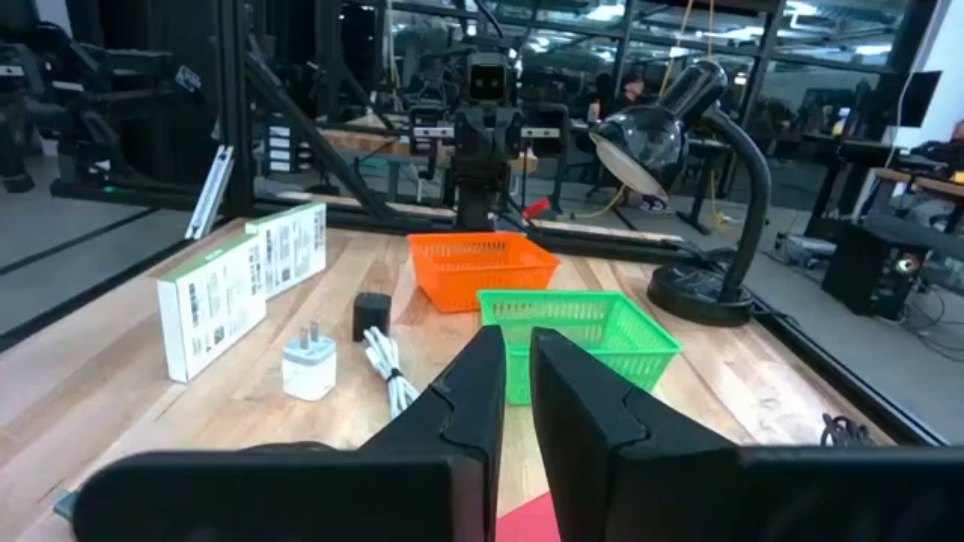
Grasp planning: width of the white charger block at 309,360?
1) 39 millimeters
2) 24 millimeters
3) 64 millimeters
1) 39 millimeters
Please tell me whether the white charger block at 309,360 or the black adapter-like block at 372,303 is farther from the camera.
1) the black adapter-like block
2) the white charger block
1) the black adapter-like block
